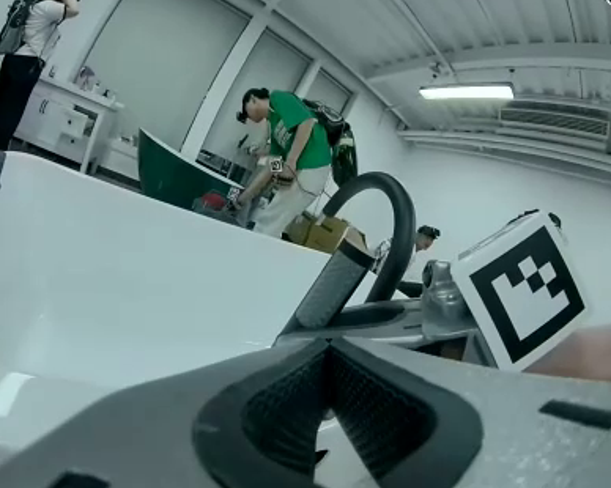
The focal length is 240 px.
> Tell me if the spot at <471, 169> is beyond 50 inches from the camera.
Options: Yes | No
Yes
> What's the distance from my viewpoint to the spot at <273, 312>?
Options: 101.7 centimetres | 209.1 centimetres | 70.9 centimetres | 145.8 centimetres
101.7 centimetres
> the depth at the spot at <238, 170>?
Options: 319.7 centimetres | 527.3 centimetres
319.7 centimetres
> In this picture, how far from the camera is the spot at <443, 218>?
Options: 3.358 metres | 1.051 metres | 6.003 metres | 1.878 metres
3.358 metres
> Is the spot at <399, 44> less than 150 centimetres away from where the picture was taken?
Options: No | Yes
No
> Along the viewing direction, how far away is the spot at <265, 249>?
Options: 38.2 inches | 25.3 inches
38.2 inches
